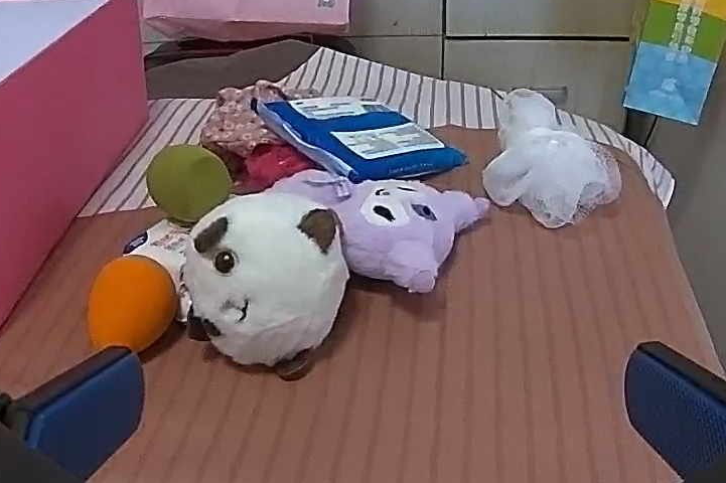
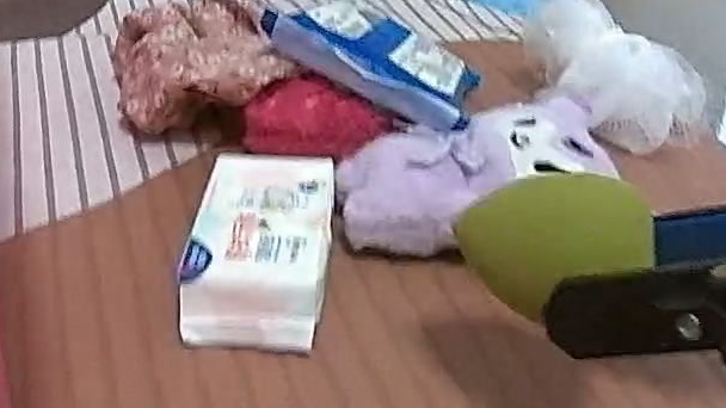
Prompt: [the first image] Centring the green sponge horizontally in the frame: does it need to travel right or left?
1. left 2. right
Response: 2

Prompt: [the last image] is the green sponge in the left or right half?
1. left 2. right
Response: 2

